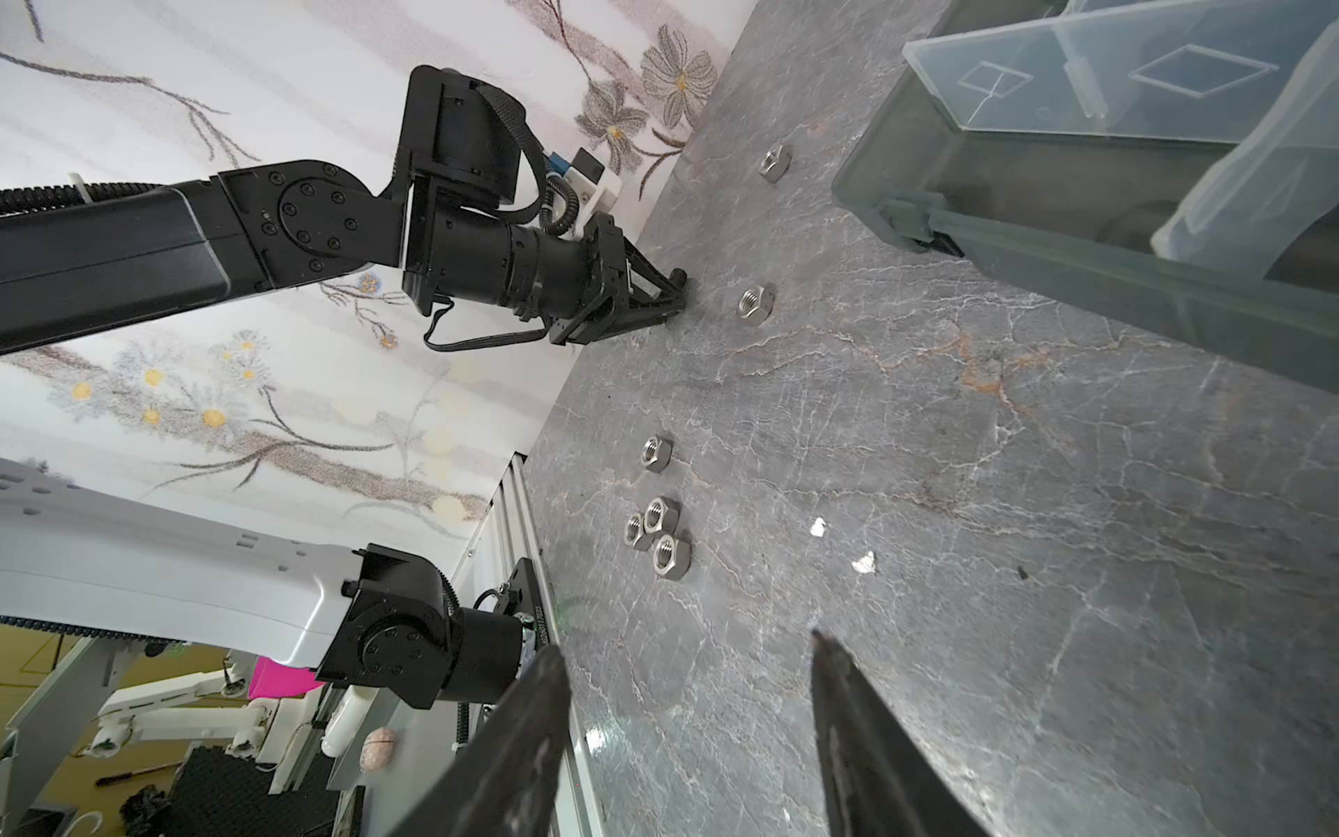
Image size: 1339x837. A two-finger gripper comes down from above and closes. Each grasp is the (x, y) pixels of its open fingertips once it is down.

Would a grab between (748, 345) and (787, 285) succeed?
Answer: No

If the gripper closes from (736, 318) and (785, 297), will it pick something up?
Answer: Yes

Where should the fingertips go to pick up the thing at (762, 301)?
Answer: [[741, 337], [778, 280]]

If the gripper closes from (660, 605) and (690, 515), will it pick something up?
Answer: Yes

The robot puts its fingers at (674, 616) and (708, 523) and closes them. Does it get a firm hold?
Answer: No

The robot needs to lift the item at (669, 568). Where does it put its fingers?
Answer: [[660, 589], [692, 526]]

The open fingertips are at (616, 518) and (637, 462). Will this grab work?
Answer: No

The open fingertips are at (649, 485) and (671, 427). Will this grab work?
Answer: Yes

